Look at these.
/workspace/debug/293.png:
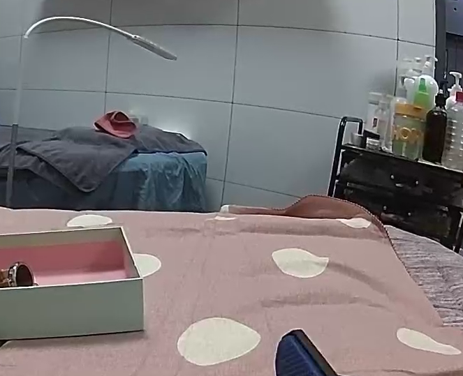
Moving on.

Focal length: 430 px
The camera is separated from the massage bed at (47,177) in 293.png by 103 cm.
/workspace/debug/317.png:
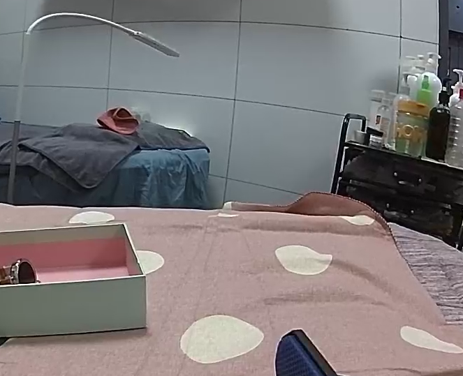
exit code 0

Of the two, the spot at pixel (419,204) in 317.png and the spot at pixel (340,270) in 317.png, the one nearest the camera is the spot at pixel (340,270) in 317.png.
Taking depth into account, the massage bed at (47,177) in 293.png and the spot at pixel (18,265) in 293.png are 72 cm apart.
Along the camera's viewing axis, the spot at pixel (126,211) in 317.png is 67 cm out.
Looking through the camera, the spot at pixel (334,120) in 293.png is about 147 cm away.
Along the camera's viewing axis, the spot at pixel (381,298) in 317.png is 43 cm out.
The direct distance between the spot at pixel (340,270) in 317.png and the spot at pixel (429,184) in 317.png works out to 56 cm.
